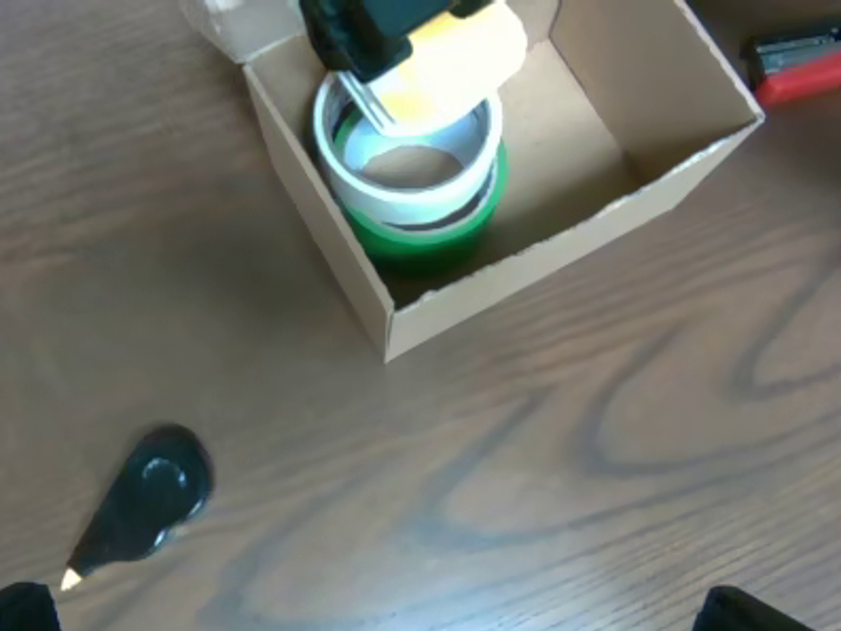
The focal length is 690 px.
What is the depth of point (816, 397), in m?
0.37
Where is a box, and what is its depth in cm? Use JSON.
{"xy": [630, 104], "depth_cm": 37.7}
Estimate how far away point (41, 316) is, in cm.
38.6
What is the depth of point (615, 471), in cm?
36.7
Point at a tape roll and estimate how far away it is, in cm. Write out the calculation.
Location: (471, 138)
Opposite edges: (315, 143), (492, 166)
Span in pixels = sqrt((492 - 315)^2 + (166 - 143)^2) = 178 px
Actual span ≈ 8.0 cm
Depth = focal length * actual span / span in pixels = 690 * 8.0 / 178 = 31.0 cm
